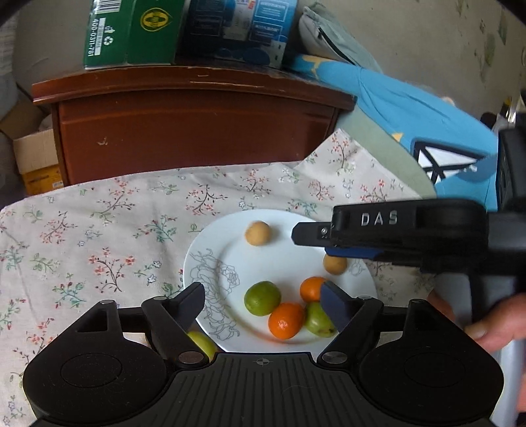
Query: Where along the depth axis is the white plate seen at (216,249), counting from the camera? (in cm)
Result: Close to 25.5 cm.
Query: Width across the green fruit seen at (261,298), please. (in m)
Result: About 0.032 m, judging by the image.
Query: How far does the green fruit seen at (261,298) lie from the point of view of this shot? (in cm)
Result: The depth is 19.9 cm.
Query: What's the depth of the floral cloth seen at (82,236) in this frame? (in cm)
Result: Looks like 23.0 cm.
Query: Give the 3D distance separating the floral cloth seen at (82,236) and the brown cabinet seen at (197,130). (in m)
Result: approx 0.206 m
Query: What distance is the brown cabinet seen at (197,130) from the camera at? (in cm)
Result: 31.6 cm.
